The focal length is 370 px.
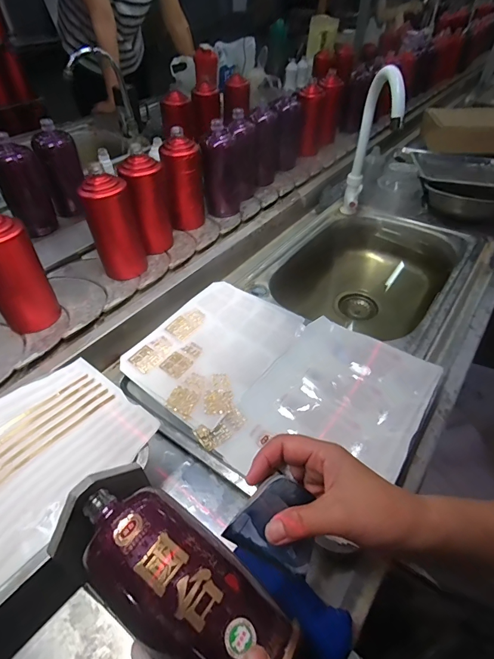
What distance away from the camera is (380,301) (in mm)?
806

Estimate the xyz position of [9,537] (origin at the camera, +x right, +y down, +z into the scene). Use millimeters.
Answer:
(-227, 199, 357)

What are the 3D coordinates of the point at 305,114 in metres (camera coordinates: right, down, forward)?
(0.162, -0.590, 1.029)

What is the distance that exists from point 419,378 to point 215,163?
0.581 meters

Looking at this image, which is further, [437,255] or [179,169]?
[437,255]

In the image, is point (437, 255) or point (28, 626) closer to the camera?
point (28, 626)

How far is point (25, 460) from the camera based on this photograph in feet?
1.357

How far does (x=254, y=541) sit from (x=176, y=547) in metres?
0.057

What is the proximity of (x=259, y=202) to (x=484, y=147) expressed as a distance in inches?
32.43

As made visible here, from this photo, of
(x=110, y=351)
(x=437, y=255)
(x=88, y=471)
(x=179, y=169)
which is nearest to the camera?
(x=88, y=471)

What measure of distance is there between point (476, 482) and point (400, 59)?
57.42 inches

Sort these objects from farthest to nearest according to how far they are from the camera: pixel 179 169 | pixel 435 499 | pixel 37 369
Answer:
pixel 179 169, pixel 37 369, pixel 435 499

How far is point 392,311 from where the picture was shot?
0.797 meters

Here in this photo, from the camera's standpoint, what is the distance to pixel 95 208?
0.605m

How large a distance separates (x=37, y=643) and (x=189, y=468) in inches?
7.92

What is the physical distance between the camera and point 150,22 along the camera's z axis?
1.751 metres

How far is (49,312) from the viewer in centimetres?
60.3

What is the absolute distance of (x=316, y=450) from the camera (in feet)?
0.978

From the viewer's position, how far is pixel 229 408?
50.4 cm

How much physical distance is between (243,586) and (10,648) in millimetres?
300

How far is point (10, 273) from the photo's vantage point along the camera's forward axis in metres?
0.539

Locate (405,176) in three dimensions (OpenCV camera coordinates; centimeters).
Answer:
(37.5, -36.0, 88.1)

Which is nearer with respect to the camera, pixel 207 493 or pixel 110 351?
pixel 207 493
